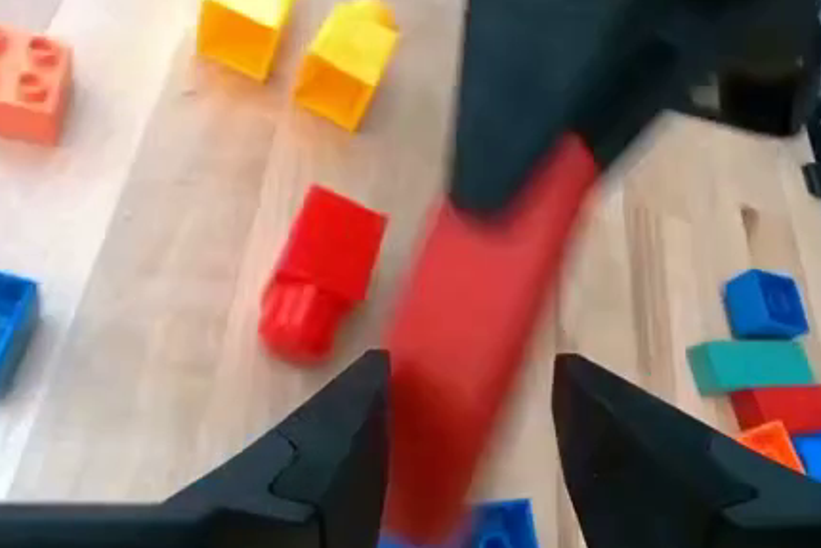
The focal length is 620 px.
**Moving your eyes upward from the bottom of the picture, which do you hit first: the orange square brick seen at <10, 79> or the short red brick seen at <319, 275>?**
the short red brick

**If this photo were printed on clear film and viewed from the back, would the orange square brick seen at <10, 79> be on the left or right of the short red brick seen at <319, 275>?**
right

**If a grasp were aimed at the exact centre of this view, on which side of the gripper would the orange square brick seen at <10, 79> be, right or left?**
left

